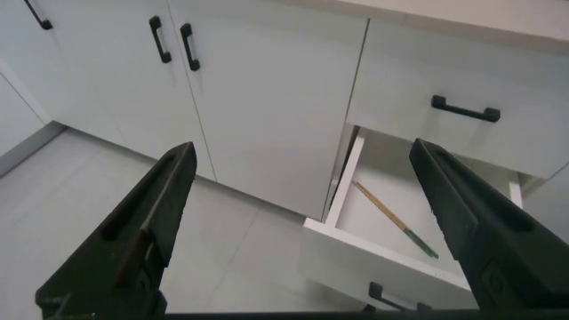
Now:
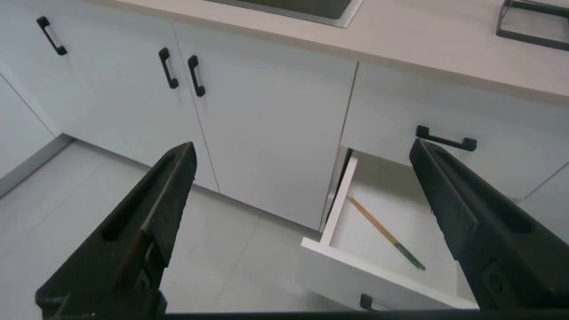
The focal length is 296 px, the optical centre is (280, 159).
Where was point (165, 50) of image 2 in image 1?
[156, 18]
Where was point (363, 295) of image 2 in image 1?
[372, 284]
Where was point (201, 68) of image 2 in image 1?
[195, 37]
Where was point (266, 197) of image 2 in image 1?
[265, 185]
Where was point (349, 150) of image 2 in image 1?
[356, 128]
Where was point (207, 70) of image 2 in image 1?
[202, 39]
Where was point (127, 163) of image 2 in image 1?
[121, 152]
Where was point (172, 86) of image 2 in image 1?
[164, 61]
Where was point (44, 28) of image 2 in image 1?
[28, 0]
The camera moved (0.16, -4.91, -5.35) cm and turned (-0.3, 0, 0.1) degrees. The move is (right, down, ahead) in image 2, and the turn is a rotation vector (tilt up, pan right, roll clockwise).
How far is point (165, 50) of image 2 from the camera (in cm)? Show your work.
Same point in image 1: (156, 18)
Lens distortion: small
Corrected for the turn = (156, 18) rotated by (0.3, 0, -0.1) degrees = (155, 16)
Parallax in y = 16 - 50 = -34 px
Pixels from centre = 16 - 159 = -143 px
Depth = (focal length * move down - pixels from centre * move ahead) / parallax = (296 * (-4.91) - (-143) * (-5.35)) / (-34) = (-1453.36 - 765.05) / (-34) = -2218.41 / (-34) = 65.2 cm
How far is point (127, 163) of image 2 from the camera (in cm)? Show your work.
Same point in image 1: (121, 152)
Lens distortion: small
Corrected for the turn = (121, 152) rotated by (0.3, 0, -0.1) degrees = (121, 151)
Parallax in y = 151 - 163 = -12 px
Pixels from centre = 151 - 159 = -8 px
Depth = (focal length * move down - pixels from centre * move ahead) / parallax = (296 * (-4.91) - (-8) * (-5.35)) / (-12) = (-1453.36 - 42.8) / (-12) = -1496.16 / (-12) = 124.7 cm
